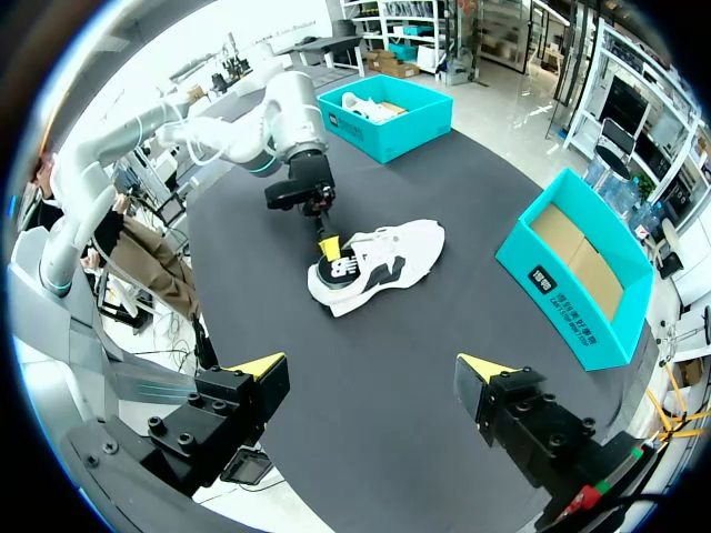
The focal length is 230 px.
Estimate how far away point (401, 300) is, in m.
0.46
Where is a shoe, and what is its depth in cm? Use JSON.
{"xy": [389, 258], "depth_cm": 41.5}
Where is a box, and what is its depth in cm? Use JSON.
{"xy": [571, 254], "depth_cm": 43.1}
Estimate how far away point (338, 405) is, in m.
0.39
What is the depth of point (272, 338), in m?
0.46
